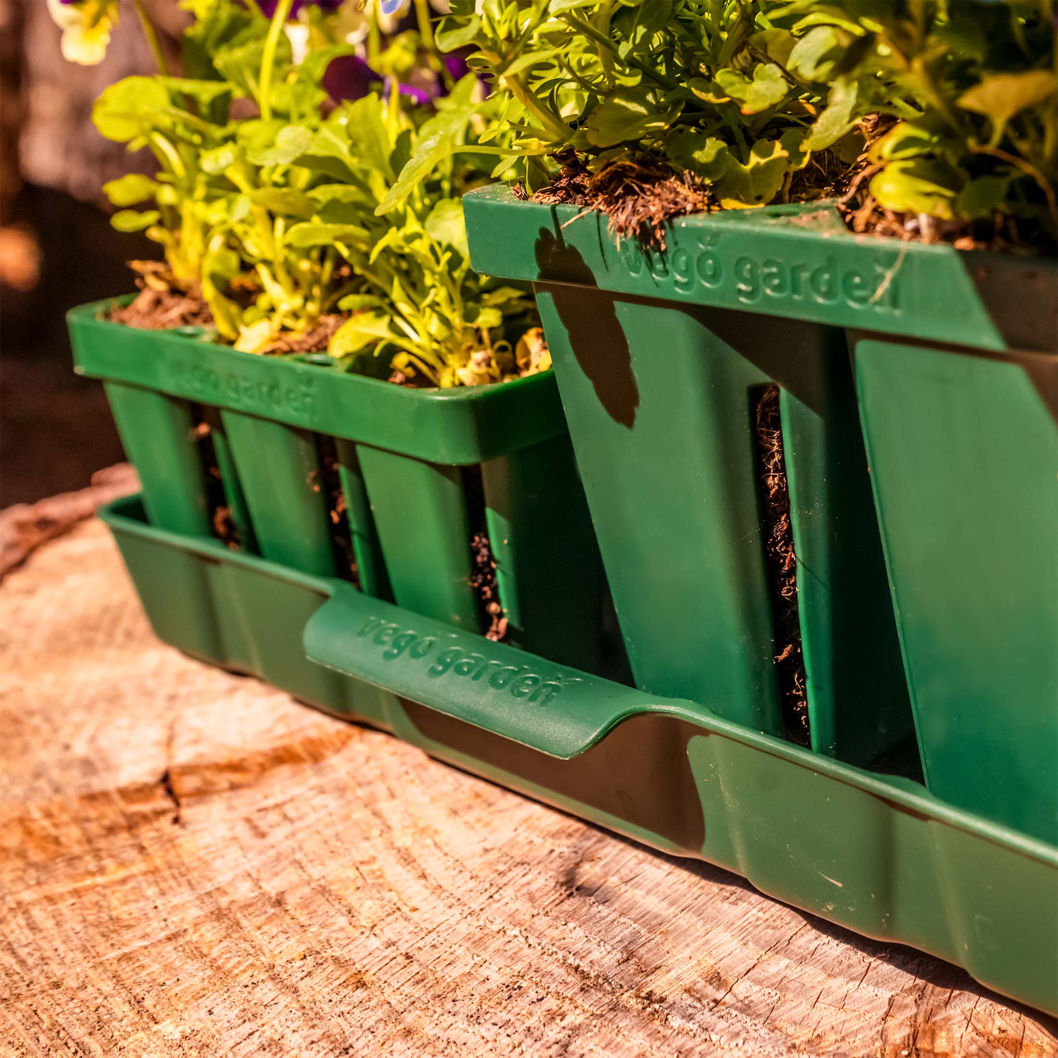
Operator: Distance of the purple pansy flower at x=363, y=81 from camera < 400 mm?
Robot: No
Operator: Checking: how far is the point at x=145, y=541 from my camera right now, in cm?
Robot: 60.1 cm
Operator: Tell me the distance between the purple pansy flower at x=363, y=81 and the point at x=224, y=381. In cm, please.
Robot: 11.3 cm
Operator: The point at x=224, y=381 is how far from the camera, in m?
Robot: 0.538 m
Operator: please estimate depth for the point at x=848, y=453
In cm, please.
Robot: 41.4 cm
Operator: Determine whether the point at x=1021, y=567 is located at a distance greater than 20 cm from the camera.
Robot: Yes
